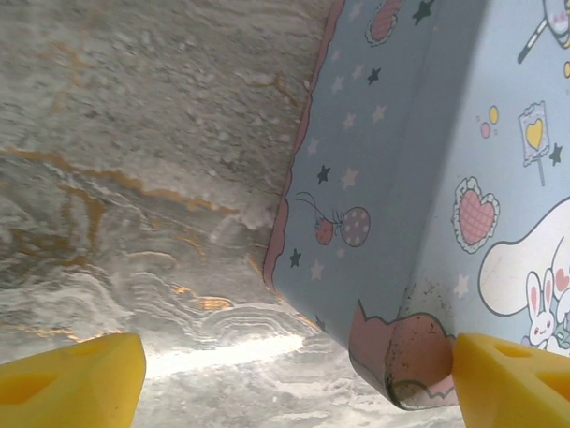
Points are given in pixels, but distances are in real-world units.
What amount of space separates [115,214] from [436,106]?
9.9 cm

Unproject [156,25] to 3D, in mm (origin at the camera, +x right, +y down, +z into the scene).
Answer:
(-40, -58, 113)

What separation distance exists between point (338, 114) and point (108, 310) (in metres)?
0.10

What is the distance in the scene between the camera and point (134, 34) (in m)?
0.11

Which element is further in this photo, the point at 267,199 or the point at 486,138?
the point at 267,199

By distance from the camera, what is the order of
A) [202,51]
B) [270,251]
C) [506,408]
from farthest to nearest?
[270,251] > [202,51] > [506,408]

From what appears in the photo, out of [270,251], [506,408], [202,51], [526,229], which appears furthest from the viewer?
[270,251]

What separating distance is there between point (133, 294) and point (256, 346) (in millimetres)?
56

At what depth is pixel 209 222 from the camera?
13.3cm

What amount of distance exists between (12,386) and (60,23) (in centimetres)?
9.2

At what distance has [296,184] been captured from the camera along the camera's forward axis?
5.27 inches

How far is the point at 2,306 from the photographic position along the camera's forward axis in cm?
10.7

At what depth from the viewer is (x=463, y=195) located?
0.278ft

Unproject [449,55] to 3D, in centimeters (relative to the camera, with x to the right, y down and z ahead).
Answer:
(3.9, -3.7, 8.5)

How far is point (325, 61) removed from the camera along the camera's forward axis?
0.13 m

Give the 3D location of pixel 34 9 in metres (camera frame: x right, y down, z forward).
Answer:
(-0.067, -0.055, 0.098)

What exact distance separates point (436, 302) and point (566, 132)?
0.06 m

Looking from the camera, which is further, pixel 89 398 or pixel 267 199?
pixel 267 199

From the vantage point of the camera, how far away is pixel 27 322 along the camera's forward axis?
11.1 cm

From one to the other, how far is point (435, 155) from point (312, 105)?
2.51 inches

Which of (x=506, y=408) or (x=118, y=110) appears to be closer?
(x=506, y=408)

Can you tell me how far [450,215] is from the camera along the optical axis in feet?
0.27

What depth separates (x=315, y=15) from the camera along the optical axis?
137mm
